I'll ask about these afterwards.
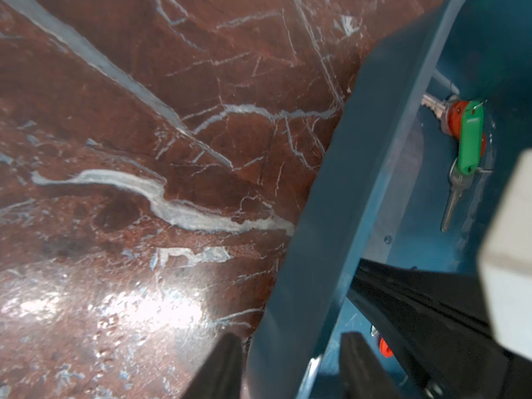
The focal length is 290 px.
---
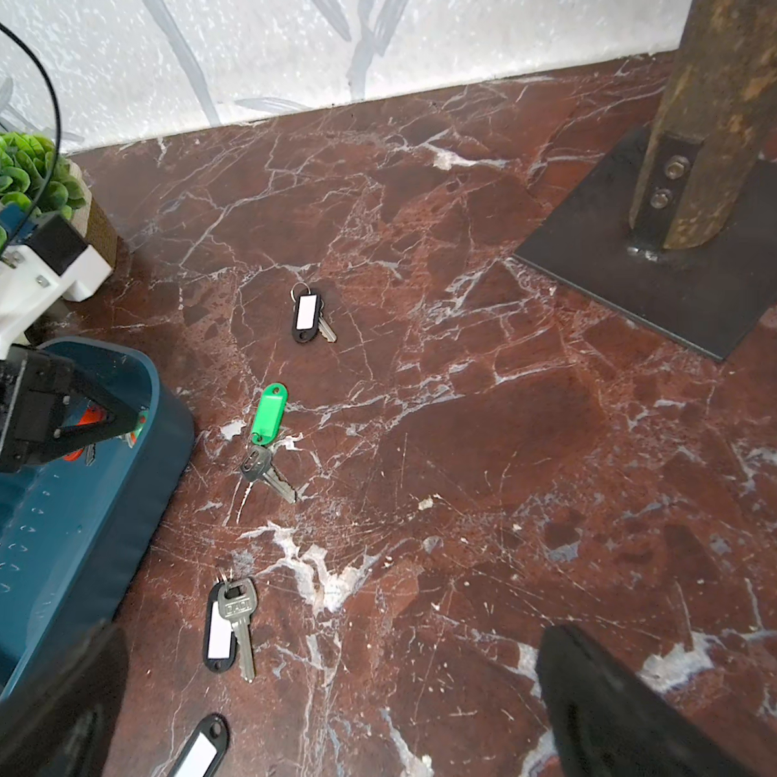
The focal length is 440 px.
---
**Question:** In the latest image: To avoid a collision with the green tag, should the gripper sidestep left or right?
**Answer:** Right.

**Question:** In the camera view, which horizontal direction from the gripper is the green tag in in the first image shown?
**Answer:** Right.

